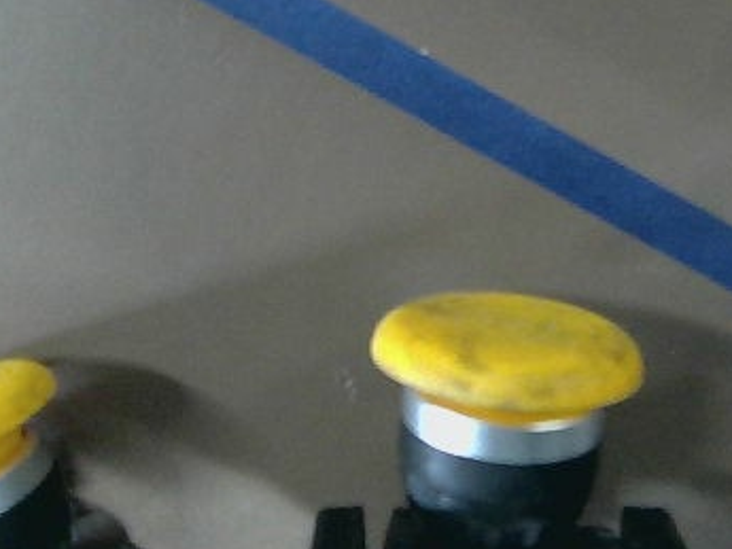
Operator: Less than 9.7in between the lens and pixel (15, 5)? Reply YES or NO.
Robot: YES
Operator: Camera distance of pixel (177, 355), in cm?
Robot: Pixel (177, 355) has a depth from the camera of 17.6cm.
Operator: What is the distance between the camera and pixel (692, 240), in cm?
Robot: The distance between the lens and pixel (692, 240) is 16.6cm.
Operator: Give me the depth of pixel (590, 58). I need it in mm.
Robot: Pixel (590, 58) sits 161mm from the camera.
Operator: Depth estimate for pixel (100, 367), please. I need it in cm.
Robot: The range from the camera to pixel (100, 367) is 17.7cm.
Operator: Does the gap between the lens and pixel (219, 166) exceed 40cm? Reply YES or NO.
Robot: NO
